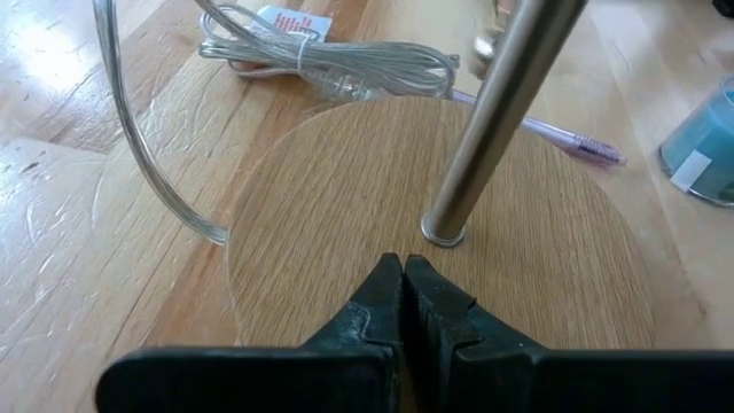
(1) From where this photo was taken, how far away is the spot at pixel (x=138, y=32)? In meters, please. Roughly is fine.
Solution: 0.21 m
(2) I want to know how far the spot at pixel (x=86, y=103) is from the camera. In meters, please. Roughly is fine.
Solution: 0.18 m
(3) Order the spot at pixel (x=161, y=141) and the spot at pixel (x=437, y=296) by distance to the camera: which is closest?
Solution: The spot at pixel (x=437, y=296)
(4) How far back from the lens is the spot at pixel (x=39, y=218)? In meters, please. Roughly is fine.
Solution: 0.14 m
